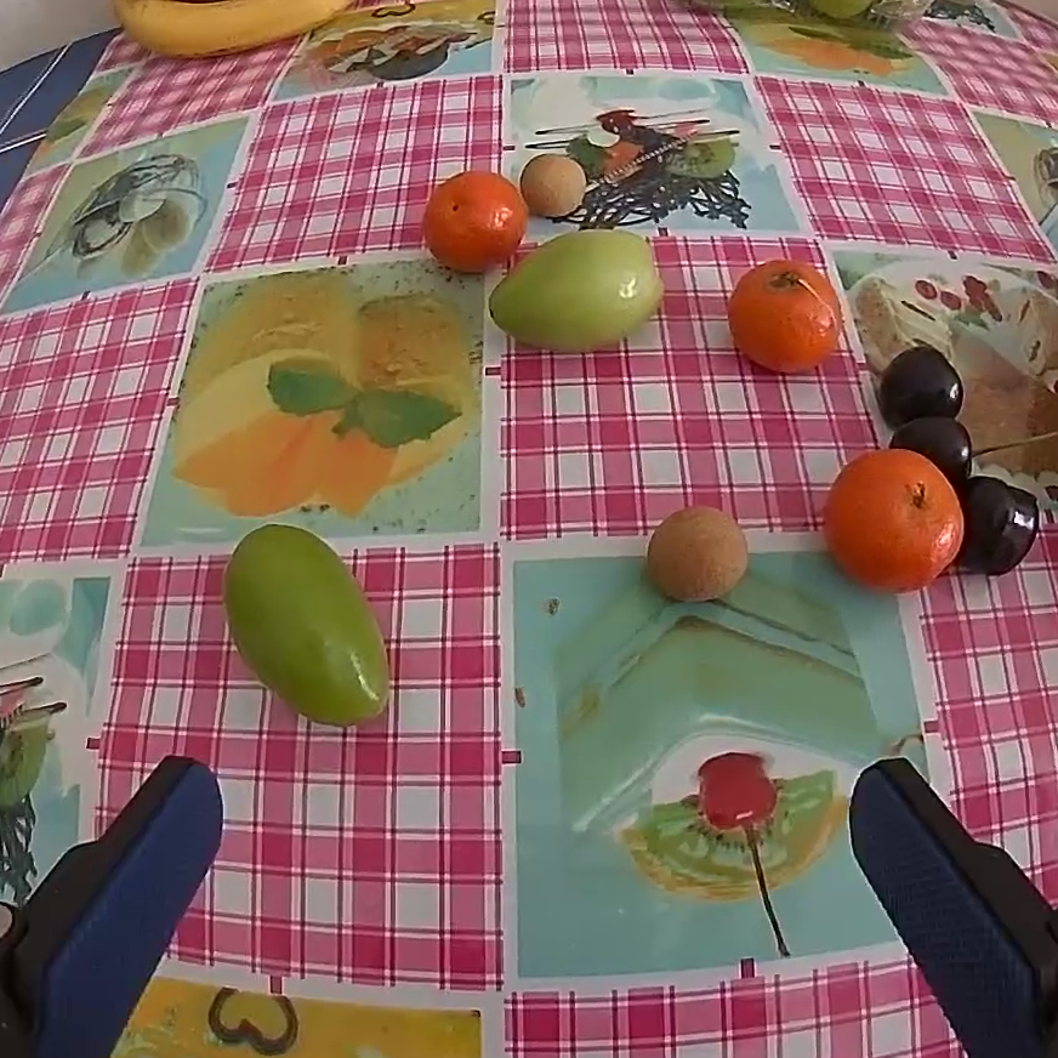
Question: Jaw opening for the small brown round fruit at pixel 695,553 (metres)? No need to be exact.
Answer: 0.03 m

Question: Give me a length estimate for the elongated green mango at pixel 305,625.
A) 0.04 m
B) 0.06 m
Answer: B

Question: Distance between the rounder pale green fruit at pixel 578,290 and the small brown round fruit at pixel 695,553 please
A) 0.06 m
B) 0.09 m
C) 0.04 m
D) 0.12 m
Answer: B

